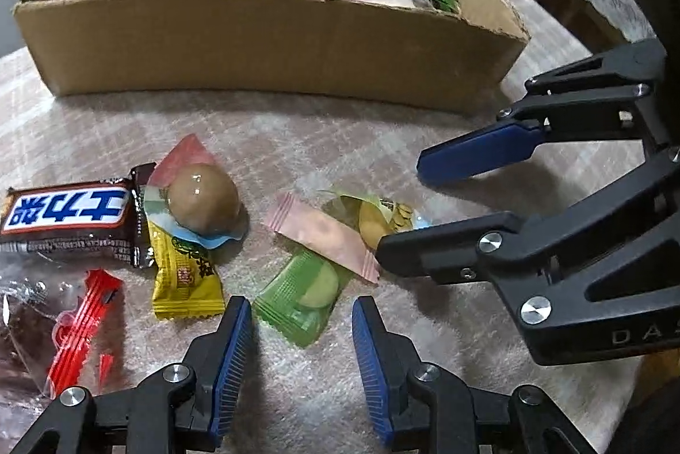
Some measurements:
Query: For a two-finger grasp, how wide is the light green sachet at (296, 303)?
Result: 2.4 centimeters.
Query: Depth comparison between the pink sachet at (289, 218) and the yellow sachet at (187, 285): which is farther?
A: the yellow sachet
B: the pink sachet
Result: B
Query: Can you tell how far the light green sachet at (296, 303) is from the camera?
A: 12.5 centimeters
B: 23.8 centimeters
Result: A
